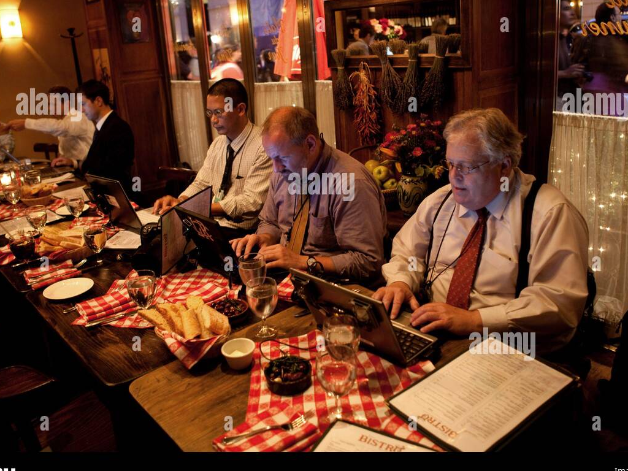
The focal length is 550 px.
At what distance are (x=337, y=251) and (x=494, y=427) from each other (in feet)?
4.76

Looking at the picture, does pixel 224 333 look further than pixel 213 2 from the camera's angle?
No

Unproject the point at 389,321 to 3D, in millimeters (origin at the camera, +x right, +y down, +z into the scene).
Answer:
(196, 224, 1436)

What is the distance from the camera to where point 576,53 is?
303 cm

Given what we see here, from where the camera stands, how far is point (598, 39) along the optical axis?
2910mm

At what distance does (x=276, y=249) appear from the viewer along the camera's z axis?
2356 millimetres

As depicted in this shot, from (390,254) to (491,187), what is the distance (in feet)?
2.97

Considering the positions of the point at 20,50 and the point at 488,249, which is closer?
the point at 488,249

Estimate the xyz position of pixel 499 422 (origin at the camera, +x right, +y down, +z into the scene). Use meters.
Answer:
(0.43, 0.43, 1.28)

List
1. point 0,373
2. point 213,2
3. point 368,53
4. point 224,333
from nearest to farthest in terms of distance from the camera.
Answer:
point 224,333 → point 0,373 → point 368,53 → point 213,2

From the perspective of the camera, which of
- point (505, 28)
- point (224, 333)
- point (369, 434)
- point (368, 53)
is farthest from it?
point (368, 53)

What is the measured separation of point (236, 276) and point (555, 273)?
1209 millimetres

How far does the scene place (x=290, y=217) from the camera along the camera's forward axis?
2.79m

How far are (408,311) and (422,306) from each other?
5.2 inches

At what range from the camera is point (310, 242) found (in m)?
2.65

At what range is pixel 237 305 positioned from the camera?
198 cm

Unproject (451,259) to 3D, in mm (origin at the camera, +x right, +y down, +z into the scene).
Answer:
(541, 95, 2163)

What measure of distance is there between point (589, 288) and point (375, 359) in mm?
948

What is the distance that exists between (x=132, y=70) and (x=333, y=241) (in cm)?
508

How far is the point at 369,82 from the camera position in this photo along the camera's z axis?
3743 mm

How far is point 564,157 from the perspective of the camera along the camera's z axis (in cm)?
324

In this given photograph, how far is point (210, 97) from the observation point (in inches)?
134

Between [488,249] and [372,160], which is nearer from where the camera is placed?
[488,249]
